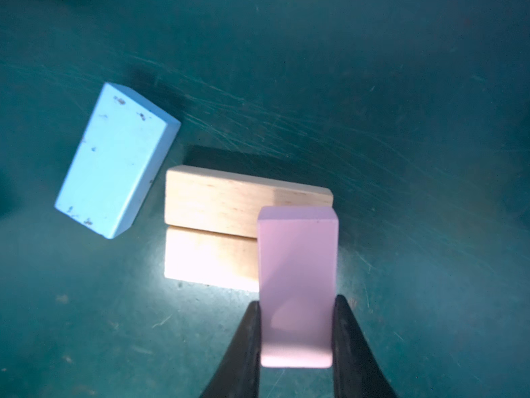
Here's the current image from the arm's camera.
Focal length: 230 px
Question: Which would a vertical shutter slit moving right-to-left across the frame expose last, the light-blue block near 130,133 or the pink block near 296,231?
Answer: The light-blue block.

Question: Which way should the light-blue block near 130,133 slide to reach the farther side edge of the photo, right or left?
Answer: Right.

